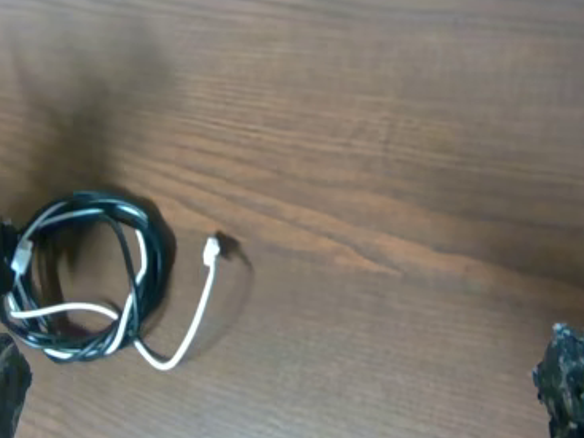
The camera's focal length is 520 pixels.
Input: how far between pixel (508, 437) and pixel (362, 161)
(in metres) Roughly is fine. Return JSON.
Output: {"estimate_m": 0.18}
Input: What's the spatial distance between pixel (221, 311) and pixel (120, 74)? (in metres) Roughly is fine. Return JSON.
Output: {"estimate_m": 0.25}
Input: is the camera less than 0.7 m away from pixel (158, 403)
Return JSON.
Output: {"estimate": true}
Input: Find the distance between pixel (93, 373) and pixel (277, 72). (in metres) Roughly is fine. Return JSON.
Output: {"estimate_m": 0.26}
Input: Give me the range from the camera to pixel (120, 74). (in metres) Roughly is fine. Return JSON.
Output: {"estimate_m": 0.45}
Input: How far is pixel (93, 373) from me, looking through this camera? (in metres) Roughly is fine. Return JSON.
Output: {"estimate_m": 0.34}
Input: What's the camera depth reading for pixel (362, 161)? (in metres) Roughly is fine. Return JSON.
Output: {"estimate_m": 0.36}
